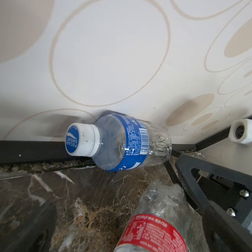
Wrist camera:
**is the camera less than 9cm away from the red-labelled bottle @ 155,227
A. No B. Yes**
A

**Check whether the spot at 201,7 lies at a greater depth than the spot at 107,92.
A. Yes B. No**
B

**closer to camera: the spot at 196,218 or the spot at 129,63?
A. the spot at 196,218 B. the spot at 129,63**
B

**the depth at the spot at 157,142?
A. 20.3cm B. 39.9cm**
A

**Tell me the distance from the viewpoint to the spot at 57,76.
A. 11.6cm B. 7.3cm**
A

